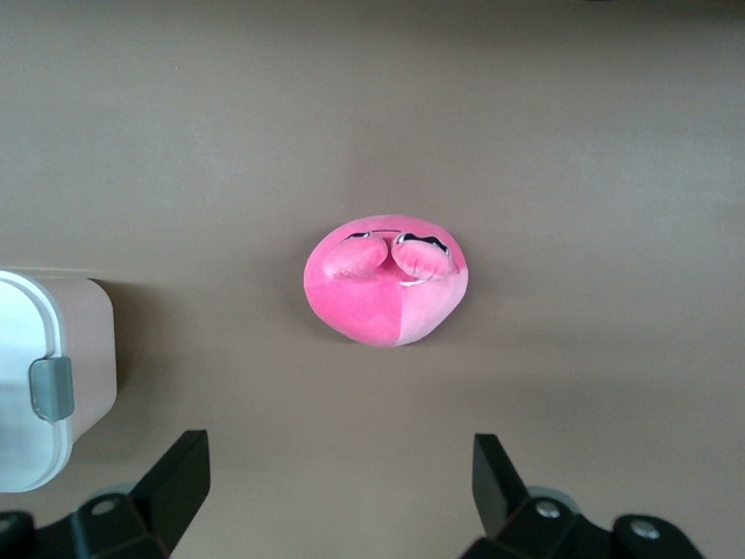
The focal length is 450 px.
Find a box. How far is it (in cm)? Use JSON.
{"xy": [58, 361], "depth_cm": 45.2}
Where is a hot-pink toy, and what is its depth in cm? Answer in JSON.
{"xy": [387, 276], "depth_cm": 42.6}
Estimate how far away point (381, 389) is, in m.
0.603
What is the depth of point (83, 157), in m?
0.572
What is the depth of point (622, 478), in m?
0.610
